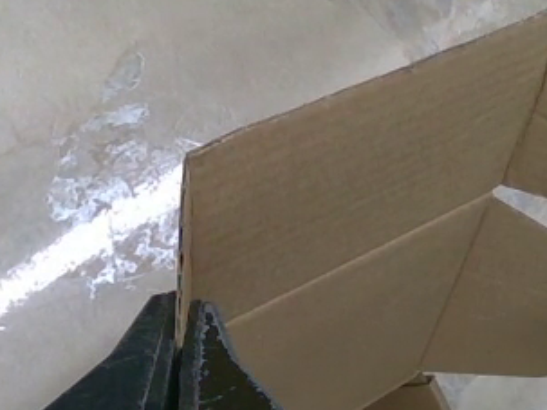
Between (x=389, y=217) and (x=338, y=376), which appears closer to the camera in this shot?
(x=389, y=217)

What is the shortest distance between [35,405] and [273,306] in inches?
6.09

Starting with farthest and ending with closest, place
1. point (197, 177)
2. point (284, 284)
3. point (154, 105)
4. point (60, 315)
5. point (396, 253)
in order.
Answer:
point (154, 105) → point (60, 315) → point (396, 253) → point (284, 284) → point (197, 177)

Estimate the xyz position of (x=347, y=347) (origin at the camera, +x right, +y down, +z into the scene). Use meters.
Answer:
(0.022, 0.044, 0.218)

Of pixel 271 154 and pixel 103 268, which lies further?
pixel 103 268

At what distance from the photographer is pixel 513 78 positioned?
17.7 centimetres

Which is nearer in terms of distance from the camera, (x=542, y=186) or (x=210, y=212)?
(x=210, y=212)

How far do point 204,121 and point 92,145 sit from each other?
0.056 m

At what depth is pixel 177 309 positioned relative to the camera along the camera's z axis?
0.423 feet

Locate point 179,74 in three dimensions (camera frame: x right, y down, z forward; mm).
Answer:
(-46, -64, 342)

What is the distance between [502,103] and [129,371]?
123 millimetres

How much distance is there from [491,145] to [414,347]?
9.2cm

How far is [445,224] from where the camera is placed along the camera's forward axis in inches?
8.04

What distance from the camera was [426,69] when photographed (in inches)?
6.15

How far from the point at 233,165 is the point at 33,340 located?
0.188 metres

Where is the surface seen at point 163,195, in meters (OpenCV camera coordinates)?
(-0.051, -0.004, 0.324)

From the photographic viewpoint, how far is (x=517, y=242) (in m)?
0.221

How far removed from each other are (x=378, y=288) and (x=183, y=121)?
16.4 centimetres

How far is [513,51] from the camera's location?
0.171 m

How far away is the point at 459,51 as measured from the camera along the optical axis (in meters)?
0.160

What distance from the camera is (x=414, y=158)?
0.173 m

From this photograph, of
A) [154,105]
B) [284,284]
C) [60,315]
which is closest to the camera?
[284,284]

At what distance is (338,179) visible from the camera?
15.9cm
